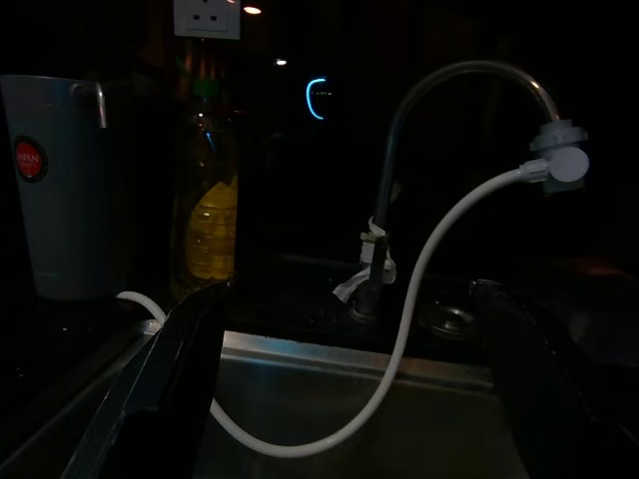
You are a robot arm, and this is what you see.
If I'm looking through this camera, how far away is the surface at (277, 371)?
Approximately 43.7 cm.
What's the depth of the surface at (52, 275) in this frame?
Approximately 43.4 cm.
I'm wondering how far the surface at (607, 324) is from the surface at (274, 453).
Approximately 37.7 cm.
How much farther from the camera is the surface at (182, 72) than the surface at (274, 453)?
Approximately 6.6 cm.
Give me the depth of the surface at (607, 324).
Approximately 43.4 cm.
